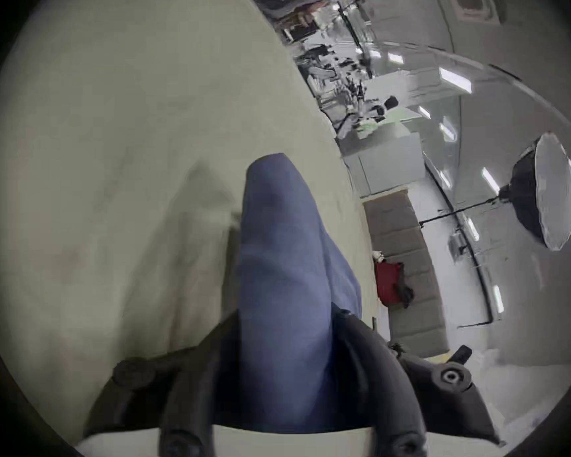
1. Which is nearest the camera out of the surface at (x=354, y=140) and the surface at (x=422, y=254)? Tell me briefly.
The surface at (x=422, y=254) is nearer.
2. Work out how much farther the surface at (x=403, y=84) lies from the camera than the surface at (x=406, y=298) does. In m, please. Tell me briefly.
Depth difference is 2.60 m.
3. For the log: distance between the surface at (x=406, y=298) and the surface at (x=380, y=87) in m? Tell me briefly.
About 5.26 m.
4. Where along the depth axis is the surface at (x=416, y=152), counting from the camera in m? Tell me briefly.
Approximately 2.45 m.
